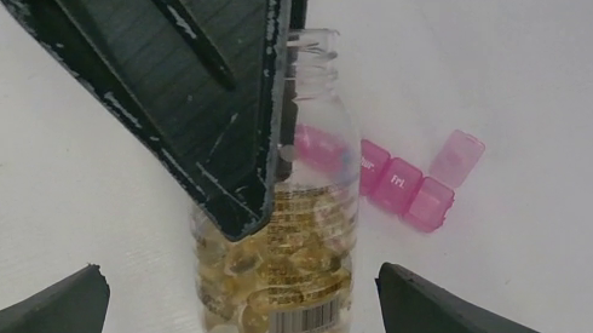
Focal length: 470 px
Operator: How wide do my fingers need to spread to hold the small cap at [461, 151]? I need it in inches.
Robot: 1.0 inches
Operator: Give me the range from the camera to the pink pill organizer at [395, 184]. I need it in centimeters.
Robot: 36.2 centimeters
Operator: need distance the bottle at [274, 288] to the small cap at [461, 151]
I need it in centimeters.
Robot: 28.8 centimeters
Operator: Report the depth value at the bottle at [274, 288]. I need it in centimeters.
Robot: 12.8 centimeters
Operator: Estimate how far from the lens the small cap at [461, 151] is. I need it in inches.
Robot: 14.1 inches
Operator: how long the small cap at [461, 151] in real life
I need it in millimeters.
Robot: 39 millimeters
